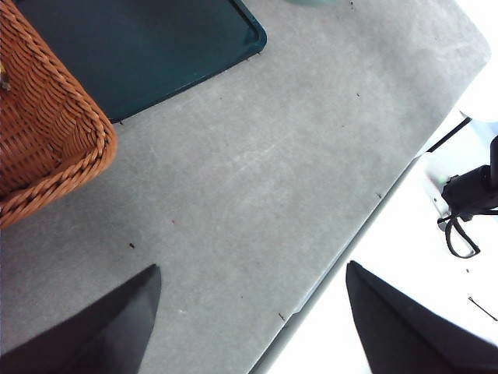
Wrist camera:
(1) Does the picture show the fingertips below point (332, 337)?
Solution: no
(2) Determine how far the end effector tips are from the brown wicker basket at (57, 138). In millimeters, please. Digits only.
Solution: 249
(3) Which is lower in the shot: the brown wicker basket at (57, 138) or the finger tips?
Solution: the finger tips
